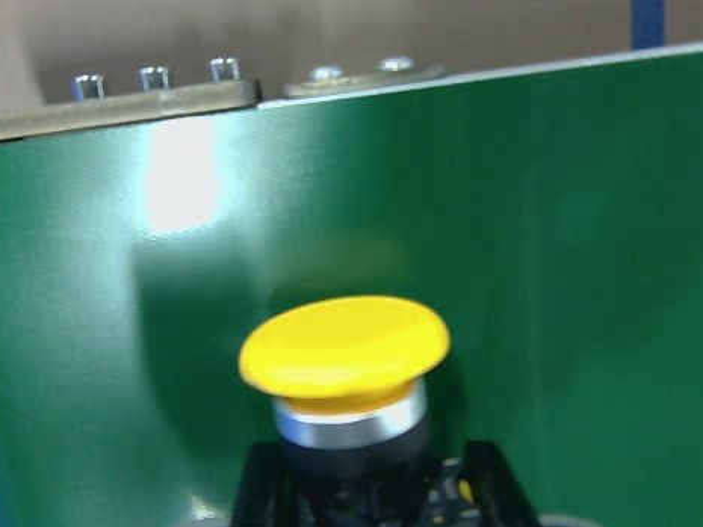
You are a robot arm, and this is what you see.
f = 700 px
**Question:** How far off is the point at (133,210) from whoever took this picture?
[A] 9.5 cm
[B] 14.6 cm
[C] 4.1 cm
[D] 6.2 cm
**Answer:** [B]

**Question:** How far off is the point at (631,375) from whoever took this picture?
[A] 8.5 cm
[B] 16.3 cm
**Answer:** [B]

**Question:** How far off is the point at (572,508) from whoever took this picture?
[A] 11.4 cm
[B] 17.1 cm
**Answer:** [B]

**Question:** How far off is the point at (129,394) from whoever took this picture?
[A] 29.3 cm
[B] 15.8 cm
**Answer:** [B]

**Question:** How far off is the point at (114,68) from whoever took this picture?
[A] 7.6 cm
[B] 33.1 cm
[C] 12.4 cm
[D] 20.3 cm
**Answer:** [D]

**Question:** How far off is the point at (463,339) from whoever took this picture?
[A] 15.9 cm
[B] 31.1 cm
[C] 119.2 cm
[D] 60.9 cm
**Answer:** [A]

